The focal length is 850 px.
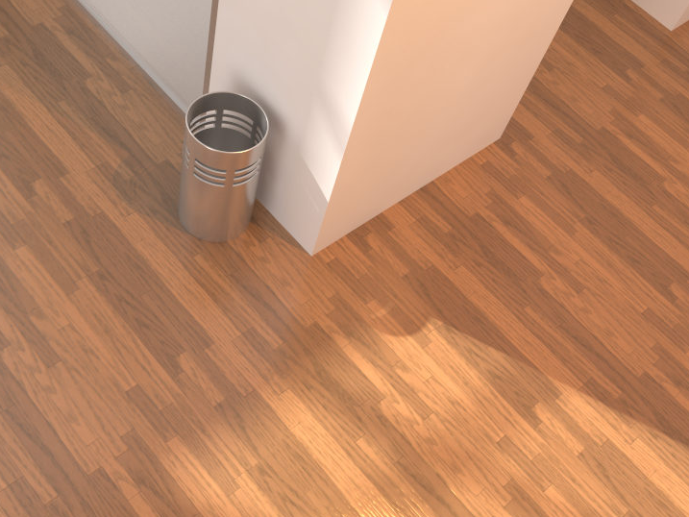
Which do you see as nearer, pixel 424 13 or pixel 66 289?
pixel 424 13

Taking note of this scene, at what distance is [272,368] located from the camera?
2.60m

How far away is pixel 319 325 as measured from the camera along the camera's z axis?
272cm

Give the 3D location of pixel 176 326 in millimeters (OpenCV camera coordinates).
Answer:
(-519, 209, 2613)

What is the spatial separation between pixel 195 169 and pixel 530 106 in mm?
1591

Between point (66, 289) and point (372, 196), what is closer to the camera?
point (66, 289)

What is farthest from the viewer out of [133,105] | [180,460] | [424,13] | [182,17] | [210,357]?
[133,105]

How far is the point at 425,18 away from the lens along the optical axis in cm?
220

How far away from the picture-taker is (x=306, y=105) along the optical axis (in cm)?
247

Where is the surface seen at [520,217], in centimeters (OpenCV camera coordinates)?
(65, -15, 317)

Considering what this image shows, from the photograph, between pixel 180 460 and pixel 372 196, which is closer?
pixel 180 460

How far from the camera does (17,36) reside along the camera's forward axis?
3154 mm

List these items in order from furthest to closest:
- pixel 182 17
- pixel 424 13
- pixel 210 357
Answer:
1. pixel 182 17
2. pixel 210 357
3. pixel 424 13

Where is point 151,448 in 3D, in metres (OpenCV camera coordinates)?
(-0.55, 0.54, 2.38)

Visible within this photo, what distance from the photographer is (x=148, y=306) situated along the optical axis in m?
2.63

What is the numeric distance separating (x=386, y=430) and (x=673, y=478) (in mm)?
923

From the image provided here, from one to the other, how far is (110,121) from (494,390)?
162cm

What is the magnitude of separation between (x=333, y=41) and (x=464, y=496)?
1.35 m

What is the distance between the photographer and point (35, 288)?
8.47 ft

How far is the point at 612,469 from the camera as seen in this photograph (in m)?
2.66

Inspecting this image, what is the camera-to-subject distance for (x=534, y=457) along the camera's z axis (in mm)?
2621

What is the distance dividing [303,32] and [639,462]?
65.7 inches

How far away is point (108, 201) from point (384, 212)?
96 cm
